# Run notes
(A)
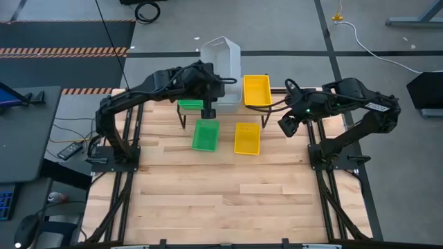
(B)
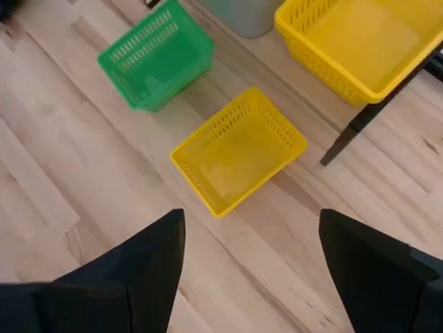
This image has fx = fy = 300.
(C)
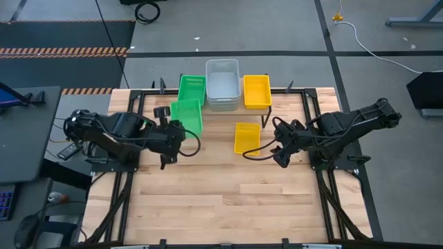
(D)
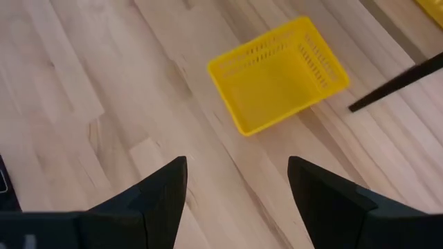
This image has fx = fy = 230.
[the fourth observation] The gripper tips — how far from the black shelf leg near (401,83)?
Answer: 21.6cm
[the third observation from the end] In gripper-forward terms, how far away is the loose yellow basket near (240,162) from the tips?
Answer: 32.9cm
